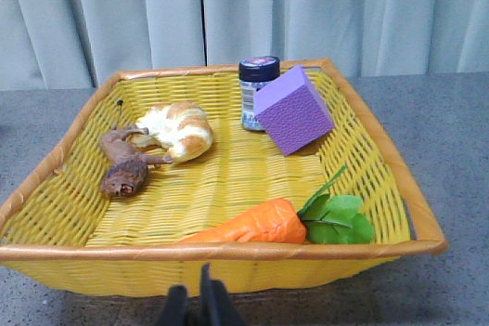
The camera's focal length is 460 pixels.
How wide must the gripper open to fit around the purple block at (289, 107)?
roughly 6.2 centimetres
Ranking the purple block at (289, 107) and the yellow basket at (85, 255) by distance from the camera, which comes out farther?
the purple block
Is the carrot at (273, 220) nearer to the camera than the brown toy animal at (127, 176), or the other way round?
the carrot
